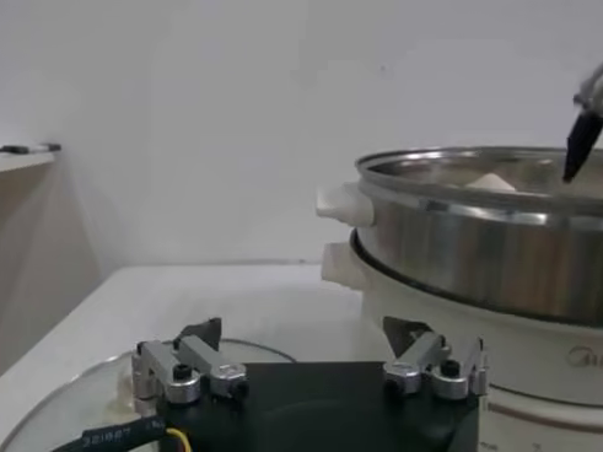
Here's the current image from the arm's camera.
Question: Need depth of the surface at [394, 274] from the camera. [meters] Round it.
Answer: 0.30 meters

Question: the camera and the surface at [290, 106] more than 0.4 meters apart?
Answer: yes

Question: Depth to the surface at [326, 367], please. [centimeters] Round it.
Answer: 17 centimeters

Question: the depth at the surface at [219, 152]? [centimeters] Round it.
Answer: 67 centimeters

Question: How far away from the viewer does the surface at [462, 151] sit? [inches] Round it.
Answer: 18 inches

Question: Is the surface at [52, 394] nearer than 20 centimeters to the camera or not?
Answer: no

